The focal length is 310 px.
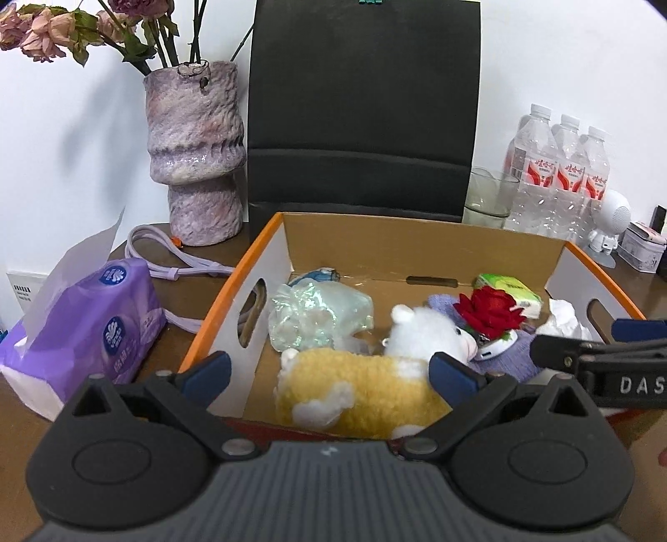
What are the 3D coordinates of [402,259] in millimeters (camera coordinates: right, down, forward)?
(76, -22, 321)

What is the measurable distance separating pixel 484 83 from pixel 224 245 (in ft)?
1.476

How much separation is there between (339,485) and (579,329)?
0.899 feet

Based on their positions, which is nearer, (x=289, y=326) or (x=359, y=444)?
(x=359, y=444)

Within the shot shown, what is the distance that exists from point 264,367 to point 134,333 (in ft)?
0.357

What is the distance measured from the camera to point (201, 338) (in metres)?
0.150

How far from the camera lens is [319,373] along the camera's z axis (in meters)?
0.152

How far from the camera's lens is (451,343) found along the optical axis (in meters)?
0.189

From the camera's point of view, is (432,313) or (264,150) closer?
(432,313)

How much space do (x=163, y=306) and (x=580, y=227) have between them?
63.9cm

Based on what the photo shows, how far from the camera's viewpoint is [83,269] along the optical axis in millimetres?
173

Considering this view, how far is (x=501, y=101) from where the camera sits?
1.195 feet

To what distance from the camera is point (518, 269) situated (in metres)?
0.314

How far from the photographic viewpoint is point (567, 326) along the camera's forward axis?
21.7 cm

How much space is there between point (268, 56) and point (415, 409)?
0.352 metres

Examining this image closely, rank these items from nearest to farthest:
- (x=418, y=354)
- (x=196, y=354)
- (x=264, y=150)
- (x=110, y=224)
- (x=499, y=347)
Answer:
(x=196, y=354) → (x=418, y=354) → (x=499, y=347) → (x=264, y=150) → (x=110, y=224)

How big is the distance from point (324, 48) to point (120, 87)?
389 mm

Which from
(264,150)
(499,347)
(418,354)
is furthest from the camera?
(264,150)

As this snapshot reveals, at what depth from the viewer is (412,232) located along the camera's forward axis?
304 millimetres

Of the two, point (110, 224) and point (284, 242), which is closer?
point (284, 242)

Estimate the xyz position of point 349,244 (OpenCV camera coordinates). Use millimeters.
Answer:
(19, -36, 316)

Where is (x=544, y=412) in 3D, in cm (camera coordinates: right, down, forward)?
(5.6, 3.5, 6.2)

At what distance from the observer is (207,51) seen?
1.154ft
